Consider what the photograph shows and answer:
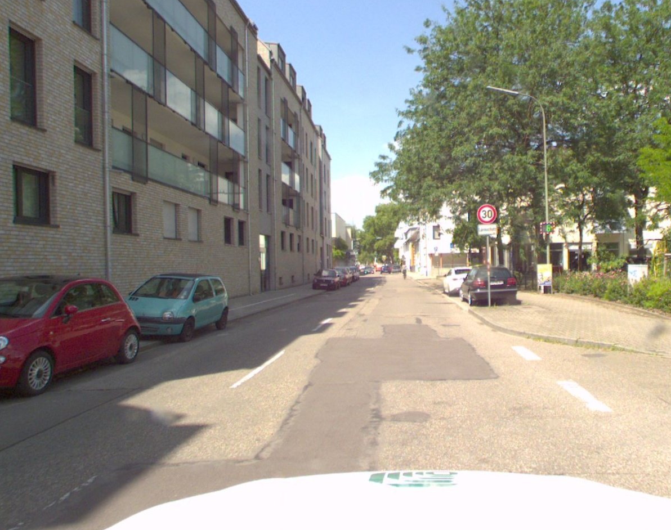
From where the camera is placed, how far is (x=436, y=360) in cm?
848

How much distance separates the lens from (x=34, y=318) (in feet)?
25.5

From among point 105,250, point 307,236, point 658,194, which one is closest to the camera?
point 105,250

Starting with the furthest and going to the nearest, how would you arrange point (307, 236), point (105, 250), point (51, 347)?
point (307, 236) → point (105, 250) → point (51, 347)

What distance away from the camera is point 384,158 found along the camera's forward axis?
36.1 metres

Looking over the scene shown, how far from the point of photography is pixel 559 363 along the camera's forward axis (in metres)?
7.83

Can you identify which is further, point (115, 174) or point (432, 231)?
point (432, 231)

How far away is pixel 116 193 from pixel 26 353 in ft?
33.2

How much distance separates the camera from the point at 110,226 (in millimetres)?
15802

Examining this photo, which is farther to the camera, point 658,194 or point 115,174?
point 658,194

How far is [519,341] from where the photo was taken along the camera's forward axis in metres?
10.4

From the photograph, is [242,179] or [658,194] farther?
[242,179]

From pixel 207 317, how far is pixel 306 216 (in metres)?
31.4

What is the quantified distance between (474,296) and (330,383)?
42.6ft

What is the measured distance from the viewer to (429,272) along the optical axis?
2518 inches

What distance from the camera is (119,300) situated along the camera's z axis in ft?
32.4

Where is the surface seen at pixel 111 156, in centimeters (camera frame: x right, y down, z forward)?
(-604, -295, 1601)

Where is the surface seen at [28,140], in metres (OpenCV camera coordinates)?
(-6.50, -2.65, 12.79)

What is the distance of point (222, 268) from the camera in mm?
24829

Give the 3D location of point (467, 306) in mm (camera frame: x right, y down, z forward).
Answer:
(4994, 1509, 19769)

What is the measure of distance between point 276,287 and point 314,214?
55.6ft

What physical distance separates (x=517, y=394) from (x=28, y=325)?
6.26 metres

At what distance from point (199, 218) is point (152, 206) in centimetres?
431
